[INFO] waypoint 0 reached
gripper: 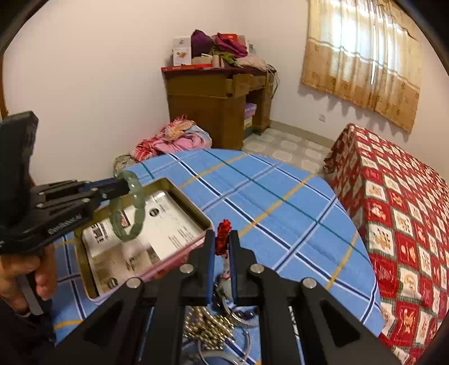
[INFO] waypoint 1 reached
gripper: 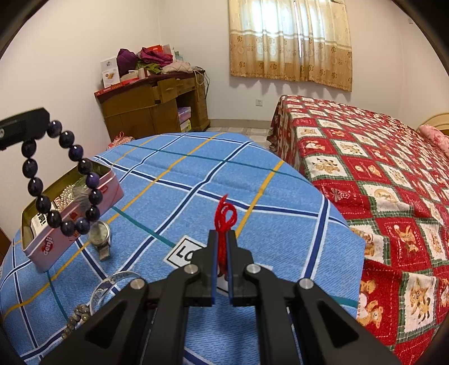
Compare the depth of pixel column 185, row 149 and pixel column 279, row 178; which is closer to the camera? Between pixel column 185, row 149 and pixel column 279, row 178, the one more in the foreground is pixel column 279, row 178.
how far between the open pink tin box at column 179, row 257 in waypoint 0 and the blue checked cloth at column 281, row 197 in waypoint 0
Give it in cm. The real-world distance between the open pink tin box at column 179, row 257 in waypoint 0 and the blue checked cloth at column 281, row 197 in waypoint 0 is approximately 21.8 cm.
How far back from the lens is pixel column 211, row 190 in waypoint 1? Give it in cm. The depth at pixel column 211, row 190 in waypoint 1 is 22.3 cm.
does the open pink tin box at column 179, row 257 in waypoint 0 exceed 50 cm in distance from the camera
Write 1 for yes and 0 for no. 0
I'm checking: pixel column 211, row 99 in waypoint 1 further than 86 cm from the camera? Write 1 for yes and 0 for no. 1
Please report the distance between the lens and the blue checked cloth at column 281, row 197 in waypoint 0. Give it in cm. The distance from the camera to the blue checked cloth at column 281, row 197 in waypoint 0 comes out to 31.9 cm.
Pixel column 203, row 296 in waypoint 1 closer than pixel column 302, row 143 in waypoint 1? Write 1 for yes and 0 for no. 1
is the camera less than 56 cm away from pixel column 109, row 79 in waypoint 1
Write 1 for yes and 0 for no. 0
